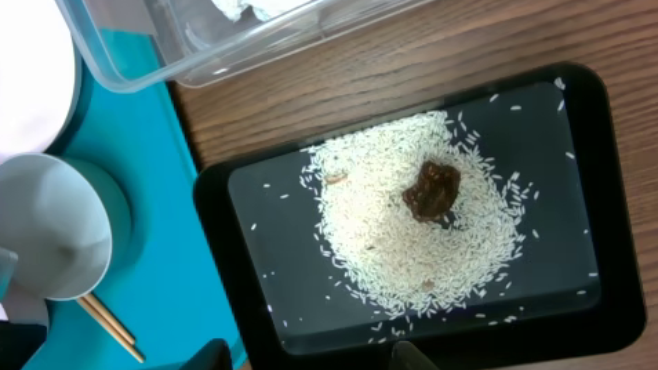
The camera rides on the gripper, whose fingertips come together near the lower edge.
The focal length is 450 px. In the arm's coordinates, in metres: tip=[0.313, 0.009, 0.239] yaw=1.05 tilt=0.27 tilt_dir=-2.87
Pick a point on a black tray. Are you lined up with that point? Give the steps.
Black tray: pixel (570, 304)
Spot straight below the gripper: (374, 171)
Error right in the image: about 0.144 m
Error up in the image: about -0.092 m
Image right, in the arm's axes = (cos(yaw), sin(yaw)) = (cos(1.05), sin(1.05)) = (0.498, 0.867)
Image up, in the arm's axes = (-sin(yaw), cos(yaw)) = (-0.867, 0.498)
Move = error right * image right + error up * image up = 0.144 * (0.498, 0.867) + (-0.092) * (-0.867, 0.498) = (0.151, 0.079) m
Target = tip + move = (0.313, 0.009) + (0.151, 0.079) = (0.464, 0.088) m
Length of the move = sqrt(0.151^2 + 0.079^2) = 0.170 m
Lined up (within 0.02 m)? 0.170 >= 0.02, so no
